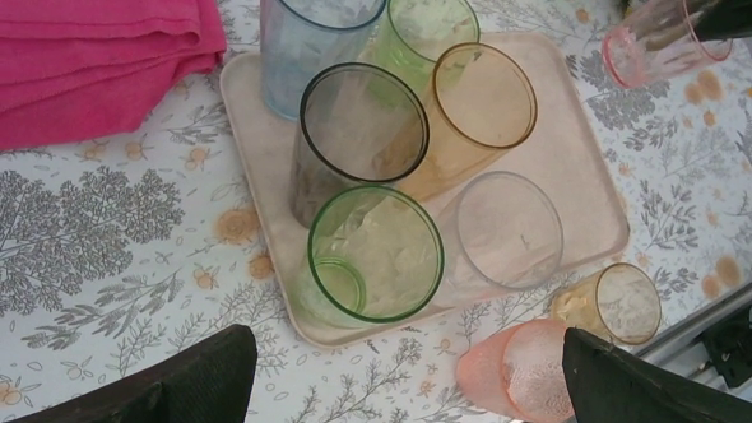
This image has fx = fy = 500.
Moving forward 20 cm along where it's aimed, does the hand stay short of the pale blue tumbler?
Yes

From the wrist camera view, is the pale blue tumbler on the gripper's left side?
Yes

